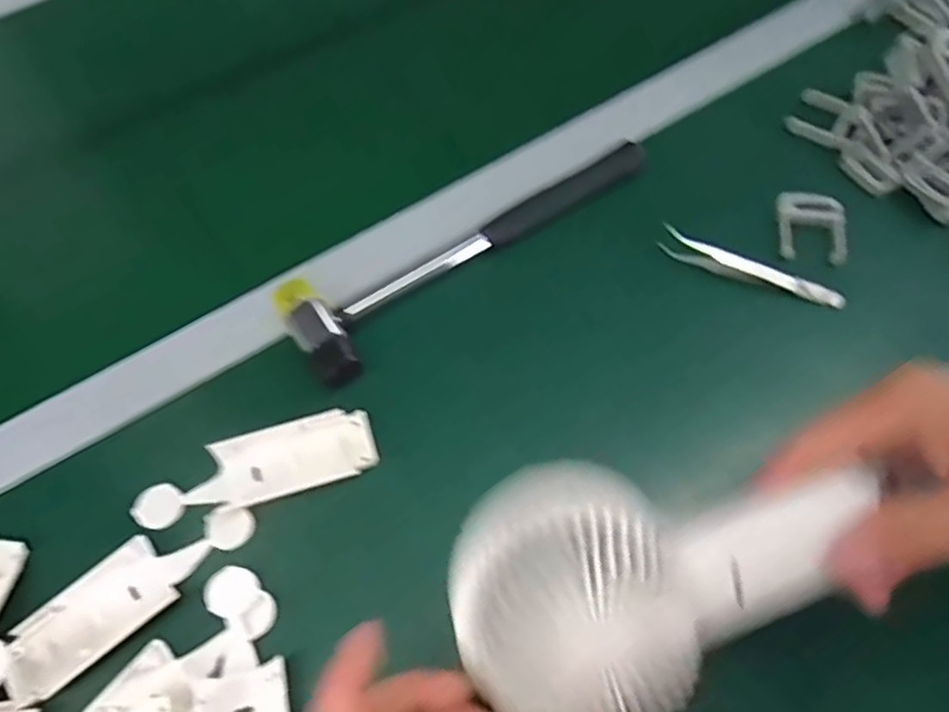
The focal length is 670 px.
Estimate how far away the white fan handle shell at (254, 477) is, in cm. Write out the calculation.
Edges: (130, 508), (373, 438)
Real span ≈ 14.2 cm
Span in pixels = √((373 - 130)² + (508 - 438)²) = 253 px
Distance = focal length × real span / span in pixels = 670 × 14.2 / 253 = 37.6 cm
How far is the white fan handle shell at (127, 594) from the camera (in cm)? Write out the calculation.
Edges: (7, 696), (247, 510)
Real span ≈ 15.9 cm
Span in pixels = √((247 - 7)² + (696 - 510)²) = 304 px
Distance = focal length × real span / span in pixels = 670 × 15.9 / 304 = 35.0 cm
